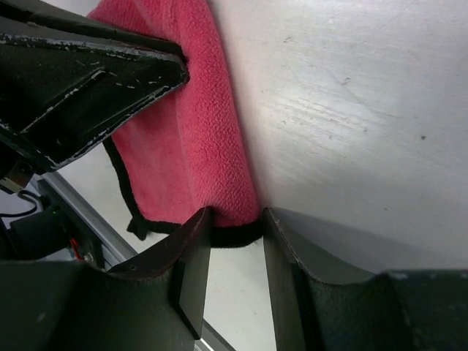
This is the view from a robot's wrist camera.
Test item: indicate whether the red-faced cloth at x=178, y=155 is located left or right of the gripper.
left
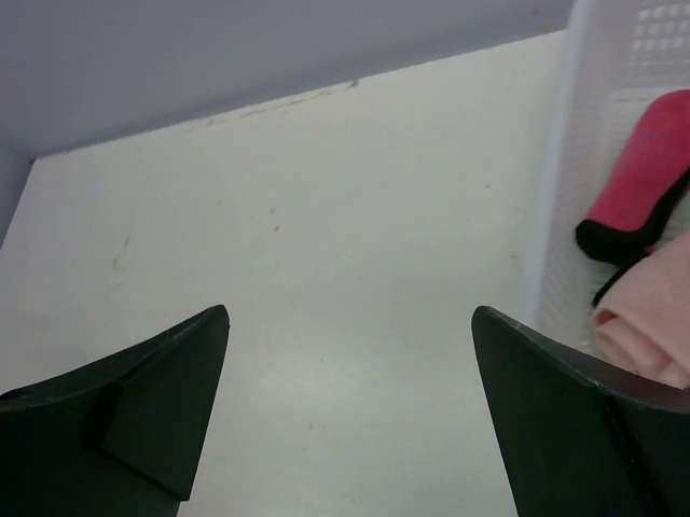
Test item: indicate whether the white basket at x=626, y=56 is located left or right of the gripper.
right
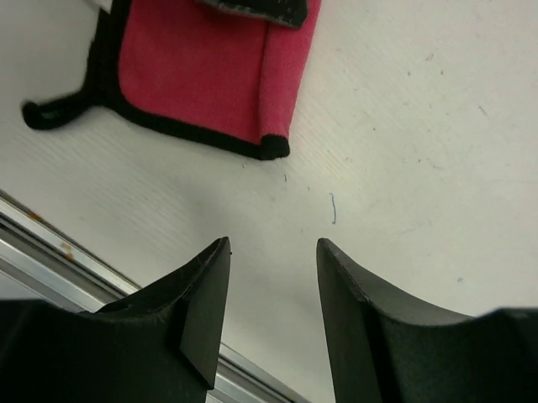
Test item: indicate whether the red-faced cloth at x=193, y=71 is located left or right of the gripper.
left
